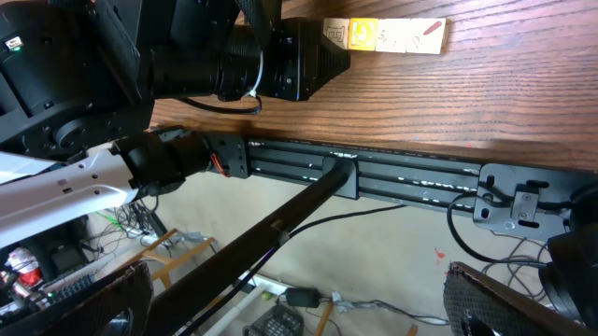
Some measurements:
Query: depth from camera for pixel (103, 175)
In centimetres, please. Answer in JSON.
Result: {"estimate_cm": 35.4}
Query: Is pixel (198, 85) at a shallower depth than pixel (61, 270)? Answer in JSON.
Result: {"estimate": true}
Query: In terms of distance to the camera, which is greater: pixel (139, 31) or pixel (82, 226)? Answer in JSON.
Result: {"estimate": "pixel (82, 226)"}
